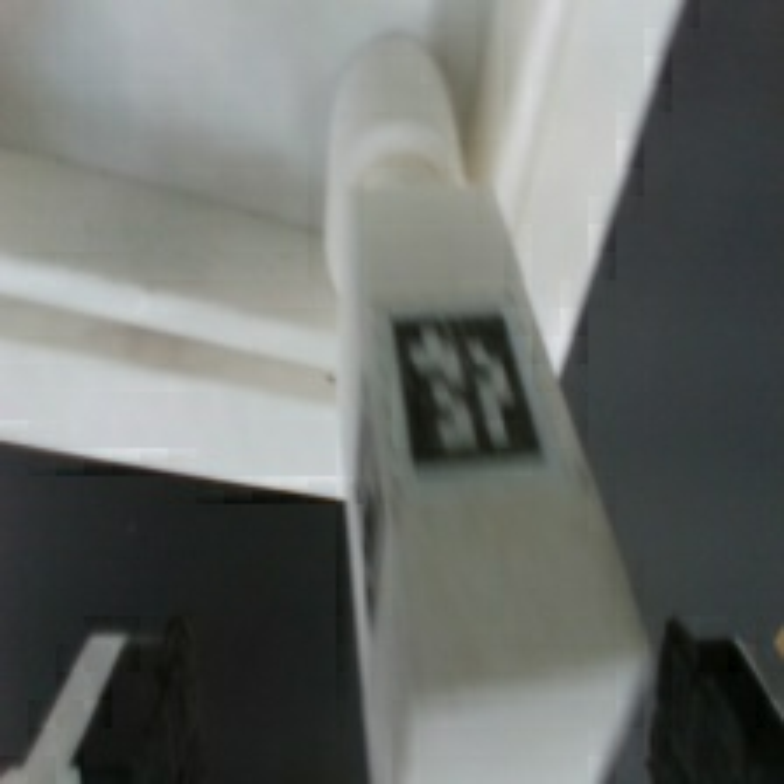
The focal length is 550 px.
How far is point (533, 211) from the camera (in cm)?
12.8
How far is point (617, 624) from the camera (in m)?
0.071
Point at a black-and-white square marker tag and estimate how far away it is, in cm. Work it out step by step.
Pixel: (463, 393)
Edge pixels: (403, 396), (521, 379)
Span in pixels = sqrt((521 - 403)**2 + (396 - 379)**2) = 119 px
Real span ~ 1.9 cm
Depth = focal length * real span / span in pixels = 550 * 1.9 / 119 = 8.8 cm
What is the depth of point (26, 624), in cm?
21.8
